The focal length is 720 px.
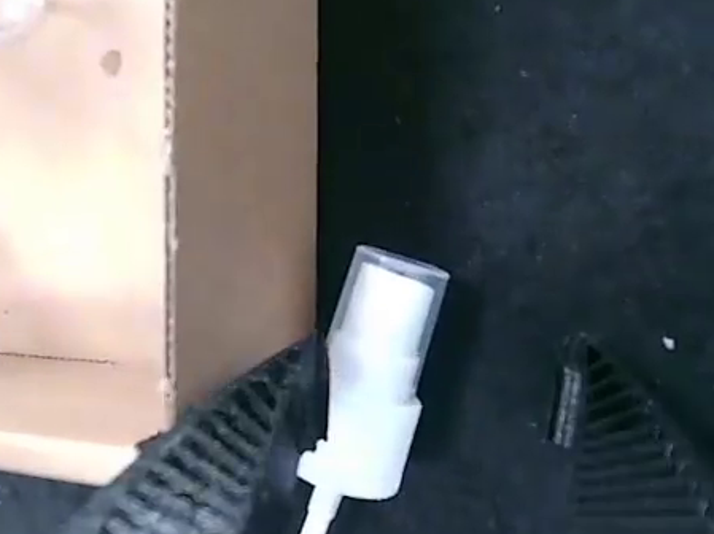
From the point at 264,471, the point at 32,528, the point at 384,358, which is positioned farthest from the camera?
the point at 32,528

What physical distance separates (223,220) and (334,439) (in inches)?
1.82

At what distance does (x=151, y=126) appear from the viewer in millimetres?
173

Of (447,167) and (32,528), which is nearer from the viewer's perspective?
(447,167)

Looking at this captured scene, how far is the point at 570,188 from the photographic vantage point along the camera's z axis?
132 millimetres

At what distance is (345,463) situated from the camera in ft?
0.442

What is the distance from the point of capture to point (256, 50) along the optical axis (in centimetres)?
12.9

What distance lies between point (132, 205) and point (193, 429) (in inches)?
3.37

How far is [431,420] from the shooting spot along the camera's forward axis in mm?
141

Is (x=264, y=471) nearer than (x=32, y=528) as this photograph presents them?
Yes

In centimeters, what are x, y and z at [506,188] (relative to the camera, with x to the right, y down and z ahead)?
(2.9, -1.5, 13.6)

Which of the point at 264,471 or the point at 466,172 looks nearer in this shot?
the point at 264,471

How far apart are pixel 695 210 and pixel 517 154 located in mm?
33

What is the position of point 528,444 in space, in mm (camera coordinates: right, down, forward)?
(32, 33, 133)

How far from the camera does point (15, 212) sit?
18.9cm

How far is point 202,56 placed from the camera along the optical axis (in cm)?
11.6

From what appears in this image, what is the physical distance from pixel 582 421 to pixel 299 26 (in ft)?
0.300

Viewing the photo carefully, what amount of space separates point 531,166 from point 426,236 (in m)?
0.024

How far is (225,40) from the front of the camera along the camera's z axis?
0.396ft

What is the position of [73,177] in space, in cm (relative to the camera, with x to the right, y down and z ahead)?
(-6.9, -2.2, 18.2)

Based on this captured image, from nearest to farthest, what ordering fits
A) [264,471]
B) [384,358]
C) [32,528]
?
1. [264,471]
2. [384,358]
3. [32,528]

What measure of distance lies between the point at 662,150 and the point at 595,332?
0.115 ft

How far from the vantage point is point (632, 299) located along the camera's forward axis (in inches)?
5.03
